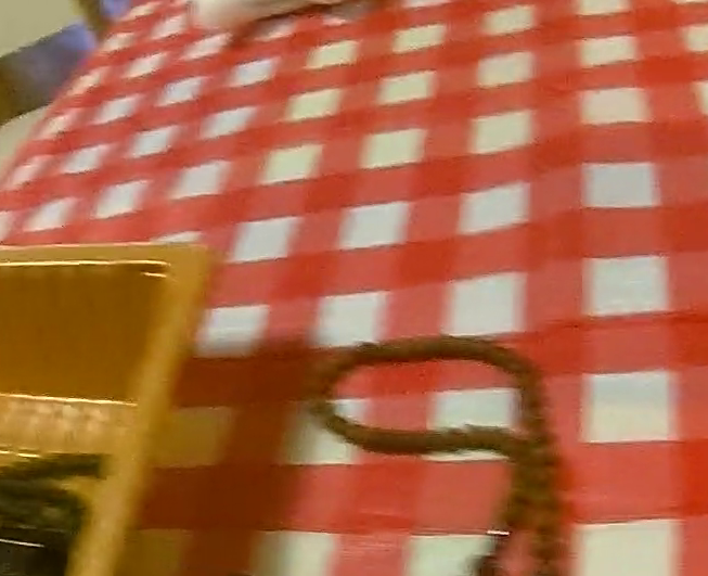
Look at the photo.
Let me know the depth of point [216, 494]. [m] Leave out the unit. 0.282
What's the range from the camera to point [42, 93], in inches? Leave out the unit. 73.6
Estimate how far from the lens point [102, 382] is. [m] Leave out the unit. 0.323
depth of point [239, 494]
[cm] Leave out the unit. 27.8
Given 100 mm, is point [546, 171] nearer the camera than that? no
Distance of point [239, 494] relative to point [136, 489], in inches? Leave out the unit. 2.4
